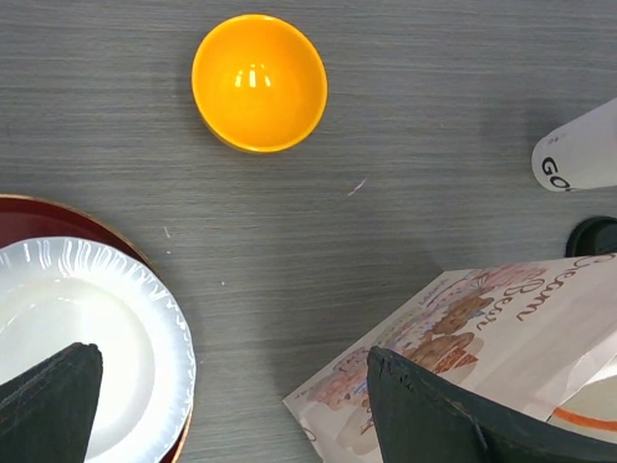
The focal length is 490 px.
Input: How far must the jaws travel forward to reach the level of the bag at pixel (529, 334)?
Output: 66mm
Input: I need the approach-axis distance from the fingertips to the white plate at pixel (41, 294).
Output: 169mm
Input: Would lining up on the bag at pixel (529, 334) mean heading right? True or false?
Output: true
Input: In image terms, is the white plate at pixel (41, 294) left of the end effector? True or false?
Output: true
